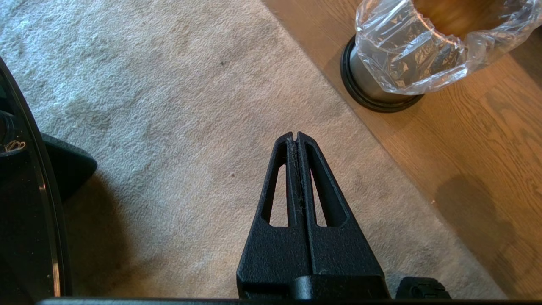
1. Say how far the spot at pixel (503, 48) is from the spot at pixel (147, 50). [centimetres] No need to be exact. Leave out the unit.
73
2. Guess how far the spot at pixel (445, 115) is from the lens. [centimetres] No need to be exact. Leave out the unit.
70
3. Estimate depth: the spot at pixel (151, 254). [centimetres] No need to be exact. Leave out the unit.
65
